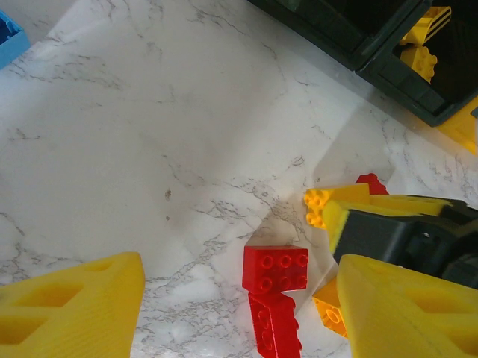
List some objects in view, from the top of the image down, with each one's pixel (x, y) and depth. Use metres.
- yellow toy brick: [435, 18], 0.291 m
- black plastic bin: [351, 32], 0.230 m
- yellow toy brick: [419, 59], 0.303 m
- black plastic bin: [454, 83], 0.294 m
- yellow toy brick: [461, 127], 0.300 m
- red toy brick: [267, 269], 0.212 m
- yellow toy brick: [326, 300], 0.242 m
- red toy brick: [275, 326], 0.201 m

